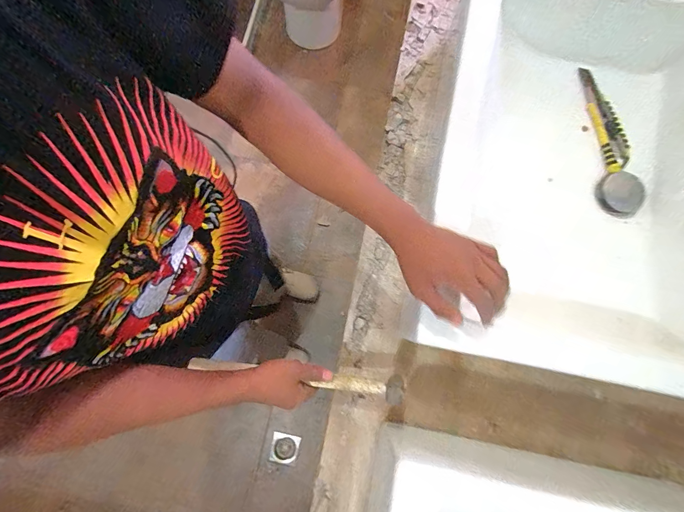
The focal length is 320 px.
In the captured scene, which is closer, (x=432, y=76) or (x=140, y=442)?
(x=432, y=76)

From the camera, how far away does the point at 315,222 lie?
4.642ft

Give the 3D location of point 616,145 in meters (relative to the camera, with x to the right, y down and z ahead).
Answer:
(0.446, -0.180, 0.524)

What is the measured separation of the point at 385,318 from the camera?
1.721ft

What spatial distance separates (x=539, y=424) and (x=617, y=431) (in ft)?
0.409

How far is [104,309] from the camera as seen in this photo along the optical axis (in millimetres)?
255

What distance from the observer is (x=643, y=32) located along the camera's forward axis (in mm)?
508

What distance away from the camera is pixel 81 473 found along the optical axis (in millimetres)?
1320

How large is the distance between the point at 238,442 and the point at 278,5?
1943 mm

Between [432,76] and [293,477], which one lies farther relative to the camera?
[293,477]

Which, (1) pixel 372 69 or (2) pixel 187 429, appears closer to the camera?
(2) pixel 187 429

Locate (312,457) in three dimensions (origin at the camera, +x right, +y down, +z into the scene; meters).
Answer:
(-0.112, 0.758, 1.213)

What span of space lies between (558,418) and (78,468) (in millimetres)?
1781

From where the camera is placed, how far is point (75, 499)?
126.4 centimetres

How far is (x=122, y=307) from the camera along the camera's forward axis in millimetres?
273

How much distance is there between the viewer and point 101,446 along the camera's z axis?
4.429 ft

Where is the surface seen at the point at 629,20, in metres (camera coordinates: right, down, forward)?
(0.444, -0.365, 0.498)

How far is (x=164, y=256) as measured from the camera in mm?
301

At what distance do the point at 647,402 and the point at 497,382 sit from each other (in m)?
0.232

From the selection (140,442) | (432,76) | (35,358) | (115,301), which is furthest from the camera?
(140,442)

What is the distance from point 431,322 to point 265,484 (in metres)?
1.222

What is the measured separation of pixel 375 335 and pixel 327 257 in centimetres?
87.2

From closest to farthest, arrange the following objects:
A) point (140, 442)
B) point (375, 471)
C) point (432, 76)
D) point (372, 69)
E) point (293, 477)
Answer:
point (375, 471) < point (432, 76) < point (293, 477) < point (140, 442) < point (372, 69)
